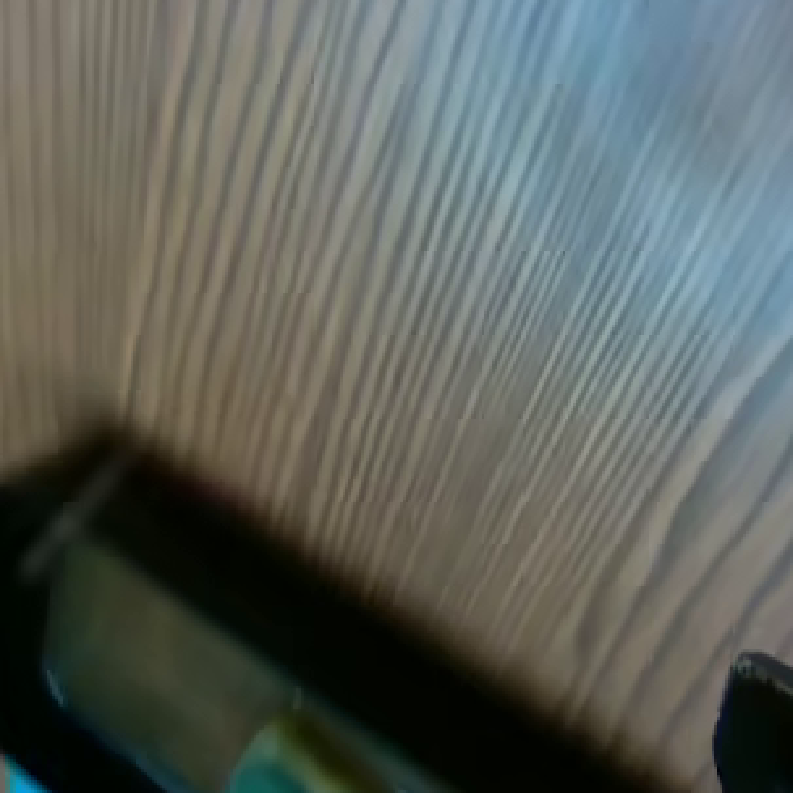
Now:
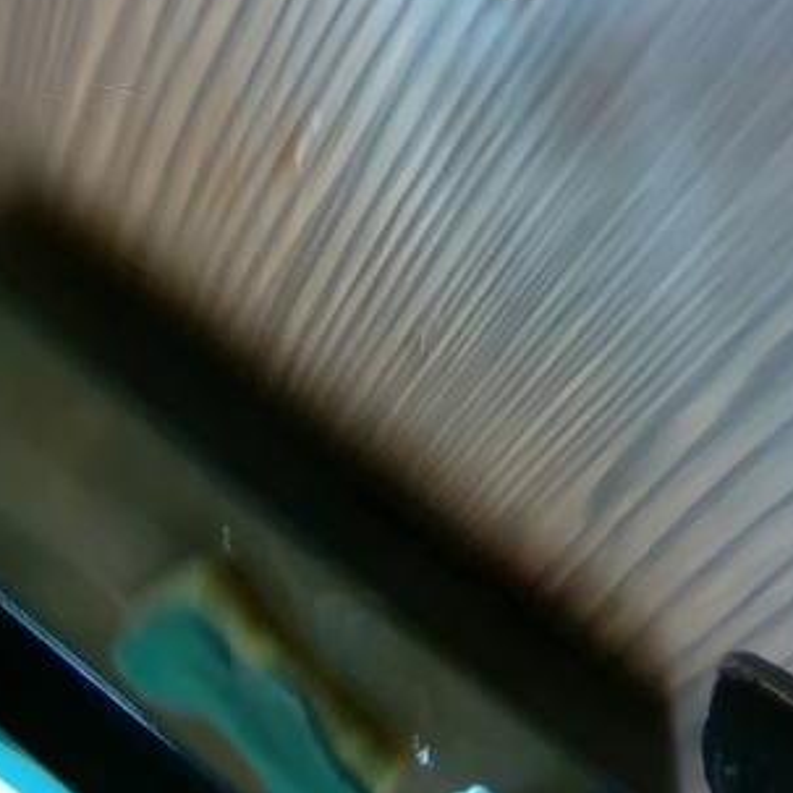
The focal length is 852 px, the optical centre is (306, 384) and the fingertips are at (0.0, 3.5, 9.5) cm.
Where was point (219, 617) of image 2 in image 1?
[295, 766]
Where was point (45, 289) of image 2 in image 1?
[117, 511]
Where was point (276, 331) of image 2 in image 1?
[301, 521]
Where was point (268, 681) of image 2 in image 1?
out of view
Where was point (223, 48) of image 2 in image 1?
[222, 312]
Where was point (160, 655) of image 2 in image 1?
out of view
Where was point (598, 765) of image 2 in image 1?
out of view
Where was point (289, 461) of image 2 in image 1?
[323, 631]
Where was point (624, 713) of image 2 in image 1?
out of view
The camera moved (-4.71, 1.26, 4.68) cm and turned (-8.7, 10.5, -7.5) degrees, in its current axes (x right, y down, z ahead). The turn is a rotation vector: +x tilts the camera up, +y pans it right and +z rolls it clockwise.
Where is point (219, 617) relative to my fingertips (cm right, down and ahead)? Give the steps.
Same point in image 1: (295, 766)
Lens distortion: small
With the camera's turn undone = (295, 766) rotated by (8.7, -10.5, 7.5) degrees = (101, 612)
Shift in x = 101 − 219 = -118 px
Pixels from centre = 101 − 306 = -205 px
Depth = (focal length × move right − pixels from centre × move ahead) ÷ shift = (852 × (-4.71) − (-205) × 4.68) ÷ (-118) = (-4012.92 − (-959.4)) ÷ (-118) = -3053.52 ÷ (-118) = 25.9 cm
Right of the camera = (x − centre x) × depth ÷ focal length = (219 − 306) × 25.9 ÷ 852 = -2.6 cm
Down from the camera = (y − centre y) × depth ÷ focal length = (617 − 384) × 25.9 ÷ 852 = 7.1 cm
From the fingertips = (right, down, depth) − fingertips = (-2.6, 7.1, 25.9) − (0.0, 3.5, 9.5) = (-2.6, 3.6, 16.4) cm
Between the fingers? no
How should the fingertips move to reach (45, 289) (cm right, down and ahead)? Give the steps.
Same point in image 1: (117, 511)
Lens distortion: small
With the camera's turn undone = (117, 511) rotated by (8.7, -10.5, 7.5) degrees = (-61, 347)
Shift in x = -61 − 45 = -106 px
Pixels from centre = -61 − 306 = -367 px
Depth = (focal length × move right − pixels from centre × move ahead) ÷ shift = (852 × (-4.71) − (-367) × 4.68) ÷ (-106) = (-4012.92 − (-1717.56)) ÷ (-106) = -2295.36 ÷ (-106) = 21.7 cm
Right of the camera = (x − centre x) × depth ÷ focal length = (45 − 306) × 21.7 ÷ 852 = -6.6 cm
Down from the camera = (y − centre y) × depth ÷ focal length = (289 − 384) × 21.7 ÷ 852 = -2.4 cm
From the fingertips = (right, down, depth) − fingertips = (-6.6, -2.4, 21.7) − (0.0, 3.5, 9.5) = (-6.6, -5.9, 12.2) cm
Between the fingers? no
